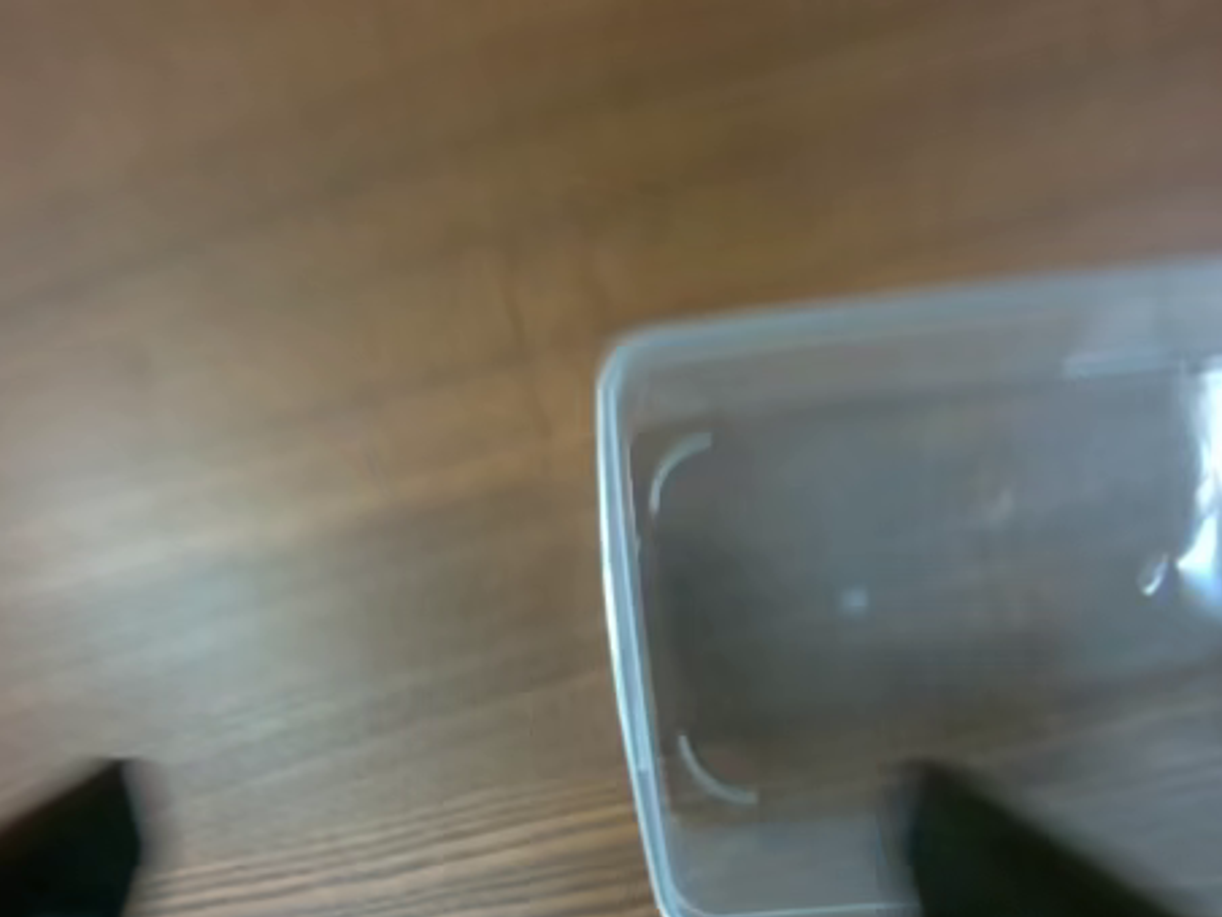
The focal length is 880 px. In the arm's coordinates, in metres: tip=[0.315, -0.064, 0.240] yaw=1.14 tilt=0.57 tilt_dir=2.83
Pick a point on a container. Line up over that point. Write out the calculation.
Container: at (996, 509)
Going straight down, the gripper lands at: (579, 647)
Gap right in the picture: about 0.166 m
Gap up in the picture: about 0.056 m
Picture right, in the arm's axes = (cos(yaw), sin(yaw)) = (cos(1.14), sin(1.14)) = (0.418, 0.909)
Picture up, in the arm's axes = (-sin(yaw), cos(yaw)) = (-0.909, 0.418)
Move = gap right * picture right + gap up * picture up = 0.166 * (0.418, 0.909) + 0.056 * (-0.909, 0.418) = (0.018, 0.174) m
Goal = tip + move = (0.315, -0.064) + (0.018, 0.174) = (0.333, 0.110) m
Length of the move = sqrt(0.018^2 + 0.174^2) = 0.175 m
Lined up already (within 0.02 m)? 0.175 >= 0.02, so no
